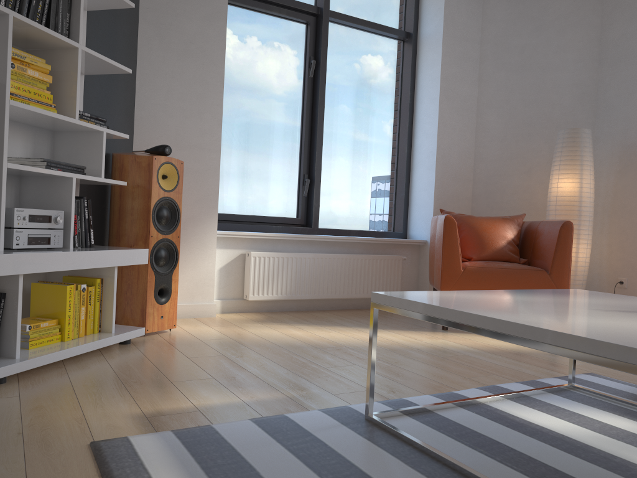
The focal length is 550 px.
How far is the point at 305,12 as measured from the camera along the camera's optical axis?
4.59m

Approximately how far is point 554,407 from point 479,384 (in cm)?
38

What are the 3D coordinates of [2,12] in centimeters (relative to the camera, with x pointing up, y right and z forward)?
(88, -123, 216)

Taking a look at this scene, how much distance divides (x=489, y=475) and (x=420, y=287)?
348 cm

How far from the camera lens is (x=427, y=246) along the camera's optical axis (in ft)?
15.9

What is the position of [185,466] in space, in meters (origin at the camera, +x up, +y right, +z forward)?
(-0.59, -0.35, 1.44)

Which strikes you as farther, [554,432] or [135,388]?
[135,388]

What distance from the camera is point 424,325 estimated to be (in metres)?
3.96

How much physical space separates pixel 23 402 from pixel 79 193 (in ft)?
4.83

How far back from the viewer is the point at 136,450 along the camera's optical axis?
4.98 feet

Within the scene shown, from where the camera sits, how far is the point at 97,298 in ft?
8.91

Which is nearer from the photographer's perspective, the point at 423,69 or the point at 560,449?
the point at 560,449

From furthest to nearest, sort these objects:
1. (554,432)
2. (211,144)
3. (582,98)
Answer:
(582,98)
(211,144)
(554,432)

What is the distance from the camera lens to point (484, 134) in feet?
16.4

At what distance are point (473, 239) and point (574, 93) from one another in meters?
1.82

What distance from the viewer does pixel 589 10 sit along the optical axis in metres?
4.76

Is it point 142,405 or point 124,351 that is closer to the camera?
point 142,405

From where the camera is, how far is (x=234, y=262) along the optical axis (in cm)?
407

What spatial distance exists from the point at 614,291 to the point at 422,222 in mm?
1664

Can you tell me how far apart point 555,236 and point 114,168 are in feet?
9.44

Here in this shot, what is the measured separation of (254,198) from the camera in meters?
4.47

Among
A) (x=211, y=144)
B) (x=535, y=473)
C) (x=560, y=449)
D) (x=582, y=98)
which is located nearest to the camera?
(x=535, y=473)

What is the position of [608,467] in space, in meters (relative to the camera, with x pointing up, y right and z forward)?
(-0.65, 0.82, 1.57)
